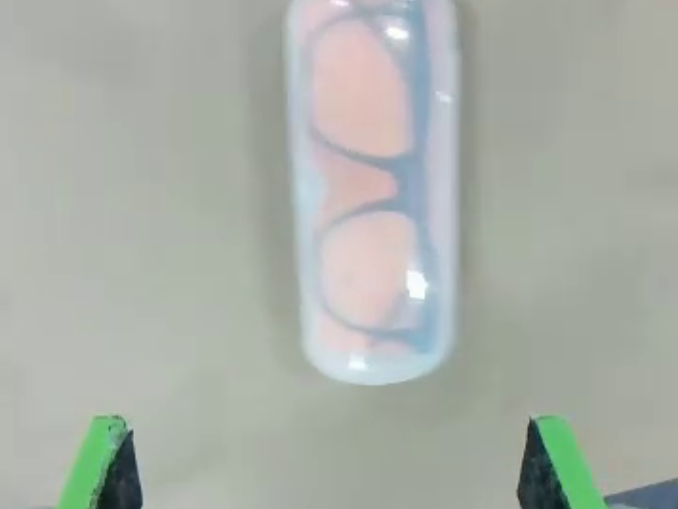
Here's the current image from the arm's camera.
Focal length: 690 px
From the camera, how far is the point at column 383, row 325?
1: 47.6 cm 2: 30.2 cm
Answer:
2: 30.2 cm
Estimate depth: the point at column 290, row 42.
1: 26.1 cm 2: 9.8 cm 3: 16.0 cm
Answer:
1: 26.1 cm
How far away from the viewer does the point at column 128, row 323 sit?
1: 30.3 cm 2: 16.1 cm
Answer:
1: 30.3 cm
Length of the straight line joining the point at column 438, row 31 and the point at column 591, row 103?
1: 7.1 cm 2: 13.3 cm
Answer:
1: 7.1 cm
